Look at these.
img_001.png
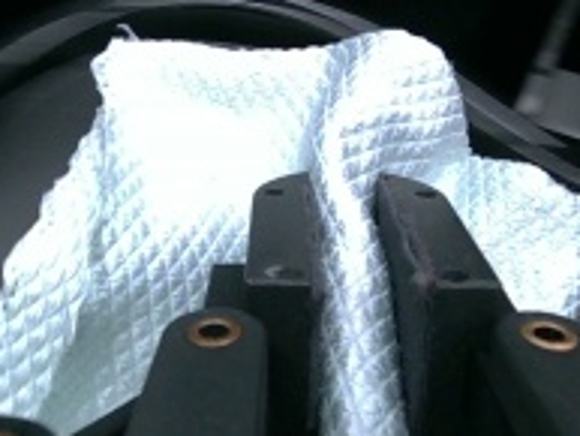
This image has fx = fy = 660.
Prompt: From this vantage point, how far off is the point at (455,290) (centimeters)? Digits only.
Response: 7.3

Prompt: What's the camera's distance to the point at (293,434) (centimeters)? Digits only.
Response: 7.9

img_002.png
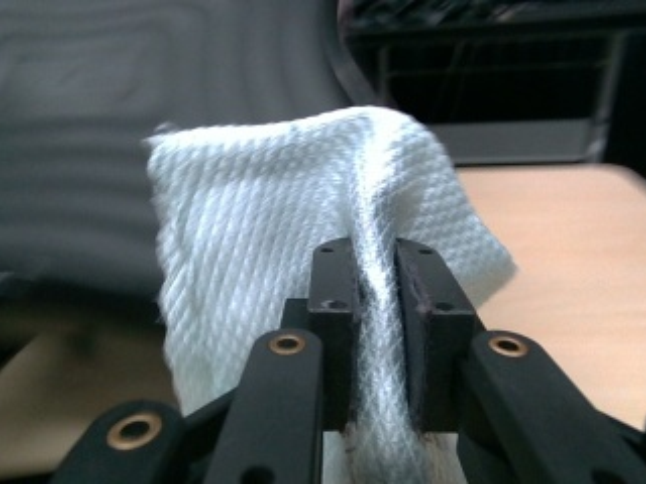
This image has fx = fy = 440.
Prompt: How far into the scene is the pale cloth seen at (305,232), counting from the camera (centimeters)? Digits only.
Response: 9.8

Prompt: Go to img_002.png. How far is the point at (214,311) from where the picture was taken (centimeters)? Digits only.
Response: 9.7

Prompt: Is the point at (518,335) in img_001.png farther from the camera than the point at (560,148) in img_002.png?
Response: no

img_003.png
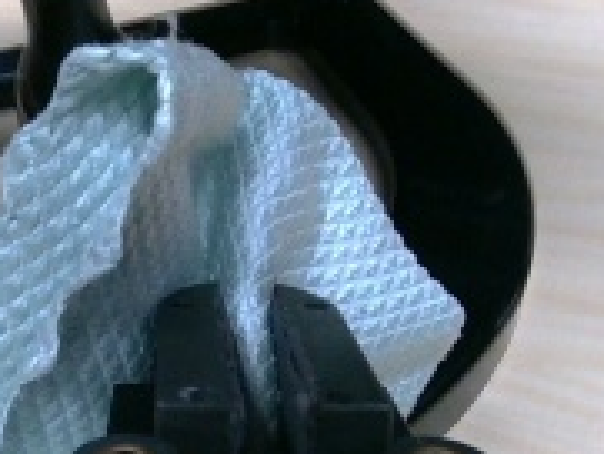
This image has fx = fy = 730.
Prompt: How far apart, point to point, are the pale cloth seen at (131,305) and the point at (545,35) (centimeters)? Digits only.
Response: 27.2

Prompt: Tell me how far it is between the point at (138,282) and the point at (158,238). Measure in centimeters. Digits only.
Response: 0.6

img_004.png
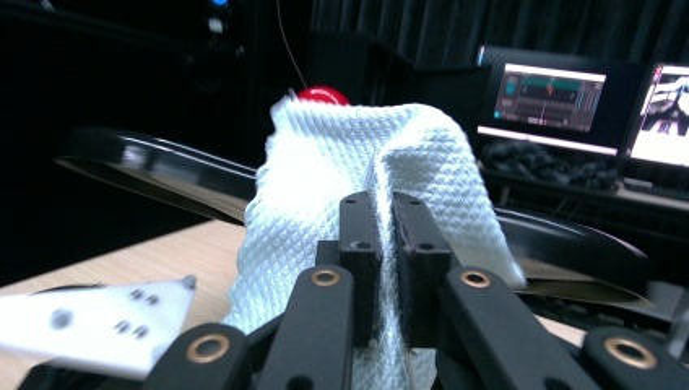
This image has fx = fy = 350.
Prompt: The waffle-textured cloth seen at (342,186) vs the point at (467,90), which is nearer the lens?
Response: waffle-textured cloth seen at (342,186)

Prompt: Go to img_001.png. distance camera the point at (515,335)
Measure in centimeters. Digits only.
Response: 6.8

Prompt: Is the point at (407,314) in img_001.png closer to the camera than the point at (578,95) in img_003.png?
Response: yes

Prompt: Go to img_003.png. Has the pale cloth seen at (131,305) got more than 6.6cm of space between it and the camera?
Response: yes

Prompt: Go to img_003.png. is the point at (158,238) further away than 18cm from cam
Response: no

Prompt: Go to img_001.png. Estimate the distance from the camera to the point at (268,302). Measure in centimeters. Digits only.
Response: 7.5

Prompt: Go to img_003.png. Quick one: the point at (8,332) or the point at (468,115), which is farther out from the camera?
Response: point at (468,115)

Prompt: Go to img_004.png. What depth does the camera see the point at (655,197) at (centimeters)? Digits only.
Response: 115.3

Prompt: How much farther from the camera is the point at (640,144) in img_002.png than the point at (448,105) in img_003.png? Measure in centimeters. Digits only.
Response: 137.9

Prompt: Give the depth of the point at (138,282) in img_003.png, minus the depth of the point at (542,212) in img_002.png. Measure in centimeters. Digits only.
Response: -28.9

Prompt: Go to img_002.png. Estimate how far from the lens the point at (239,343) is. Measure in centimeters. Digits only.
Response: 9.5

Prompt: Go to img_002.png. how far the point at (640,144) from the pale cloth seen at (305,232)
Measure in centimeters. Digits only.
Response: 200.0

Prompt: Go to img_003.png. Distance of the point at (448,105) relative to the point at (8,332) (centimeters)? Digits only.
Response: 20.1

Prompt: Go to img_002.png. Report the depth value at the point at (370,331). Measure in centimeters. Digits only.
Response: 8.1

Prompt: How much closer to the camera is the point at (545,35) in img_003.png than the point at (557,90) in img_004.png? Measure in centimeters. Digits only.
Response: 110.1

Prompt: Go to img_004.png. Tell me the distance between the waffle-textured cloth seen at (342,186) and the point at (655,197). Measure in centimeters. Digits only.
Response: 146.1

